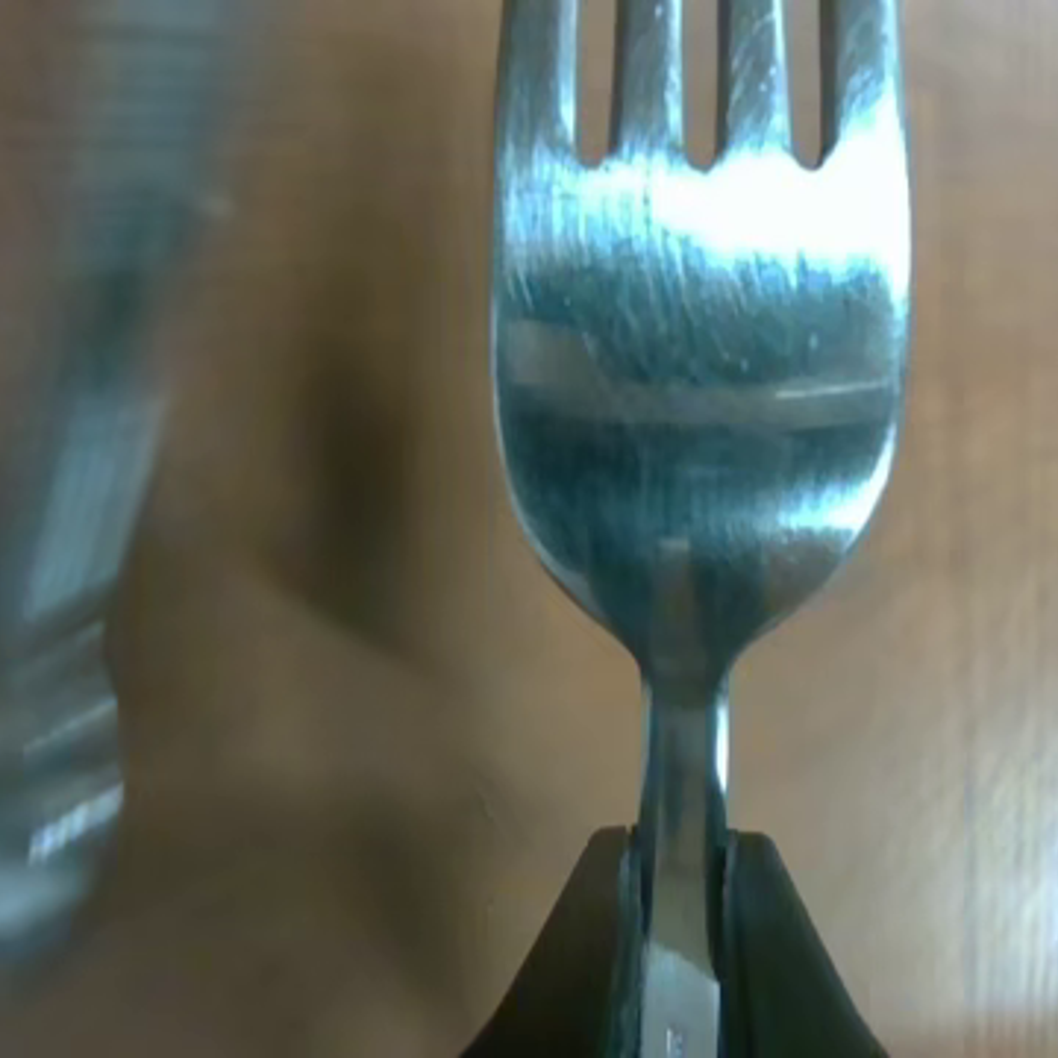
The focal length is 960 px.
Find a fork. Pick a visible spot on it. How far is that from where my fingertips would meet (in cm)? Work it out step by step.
Where the fingertips would meet: at (671, 875), depth ≈ 9.5 cm
Fork: at (697, 283), depth ≈ 7.4 cm
Ahead = object depth − fingertip depth = 7.4 − 9.5 = -2.1 cm
Right of the fingertips ≈ 0.2 cm
Down from the fingertips ≈ -5.4 cm
Straight-line distance = √(ahead² + right² + down²) = √((-2.1)² + 0.2² + (-5.4)²) = 5.8 cm
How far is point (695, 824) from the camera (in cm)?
8.2
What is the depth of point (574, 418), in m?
0.076
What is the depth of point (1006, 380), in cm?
11.6
